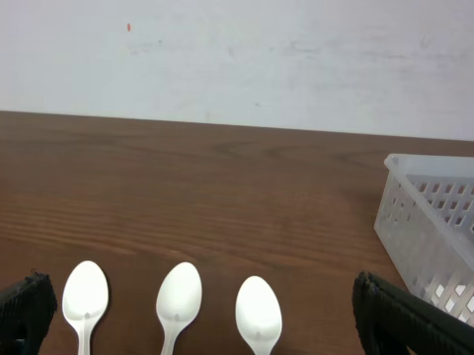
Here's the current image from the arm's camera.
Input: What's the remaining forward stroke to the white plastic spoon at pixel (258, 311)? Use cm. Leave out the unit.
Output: 11.9
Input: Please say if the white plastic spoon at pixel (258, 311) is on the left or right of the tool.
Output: right
